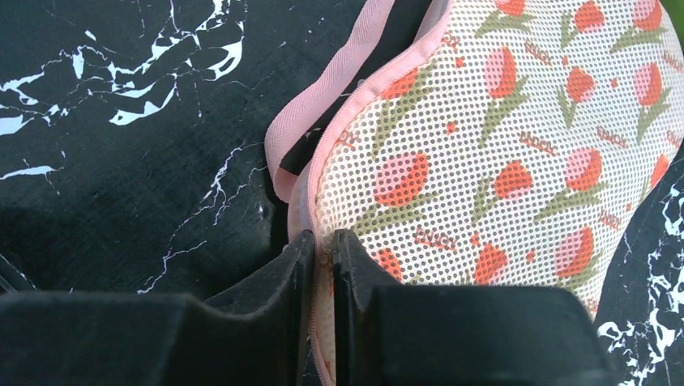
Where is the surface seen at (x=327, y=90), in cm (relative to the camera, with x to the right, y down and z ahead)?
(-0.9, -5.9, 20.1)

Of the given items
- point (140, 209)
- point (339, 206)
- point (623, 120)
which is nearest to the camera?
point (339, 206)

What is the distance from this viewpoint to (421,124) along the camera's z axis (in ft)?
0.513

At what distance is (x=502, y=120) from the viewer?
0.168 m

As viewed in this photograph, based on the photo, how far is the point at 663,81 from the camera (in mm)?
206

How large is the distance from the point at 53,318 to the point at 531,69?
208mm

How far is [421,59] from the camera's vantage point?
160 millimetres

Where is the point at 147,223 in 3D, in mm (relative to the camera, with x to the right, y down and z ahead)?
(-92, 15, 165)

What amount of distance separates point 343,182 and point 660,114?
0.198 meters

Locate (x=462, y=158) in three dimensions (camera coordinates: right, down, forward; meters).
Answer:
(0.055, -0.016, 0.161)

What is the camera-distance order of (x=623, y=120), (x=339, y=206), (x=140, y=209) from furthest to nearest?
(x=623, y=120), (x=140, y=209), (x=339, y=206)

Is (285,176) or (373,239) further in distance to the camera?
(285,176)

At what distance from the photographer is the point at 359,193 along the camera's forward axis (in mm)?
147

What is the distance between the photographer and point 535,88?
0.587 feet

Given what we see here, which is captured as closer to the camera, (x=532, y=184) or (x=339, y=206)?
(x=339, y=206)

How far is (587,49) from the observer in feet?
0.642

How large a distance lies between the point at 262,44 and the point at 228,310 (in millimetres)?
167

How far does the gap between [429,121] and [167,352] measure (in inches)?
5.75

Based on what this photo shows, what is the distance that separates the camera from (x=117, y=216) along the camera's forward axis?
6.38 inches

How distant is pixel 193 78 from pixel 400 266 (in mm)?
141

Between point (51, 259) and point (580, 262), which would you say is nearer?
point (51, 259)

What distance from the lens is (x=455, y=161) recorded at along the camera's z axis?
0.159 meters

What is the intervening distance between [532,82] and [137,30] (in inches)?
8.04
